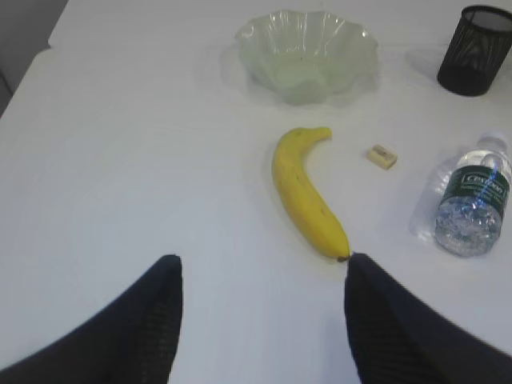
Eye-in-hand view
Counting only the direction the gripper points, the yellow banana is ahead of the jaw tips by 270mm.
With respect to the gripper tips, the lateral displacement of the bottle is 207mm right.
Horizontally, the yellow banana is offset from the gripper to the right.
